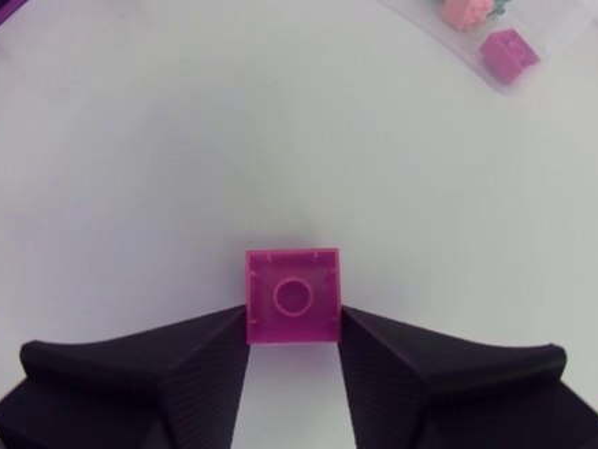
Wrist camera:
the pink brick located at [293, 289] width (real)	30 mm.
viewer distance to the pink brick located at [293, 289]	100 mm.
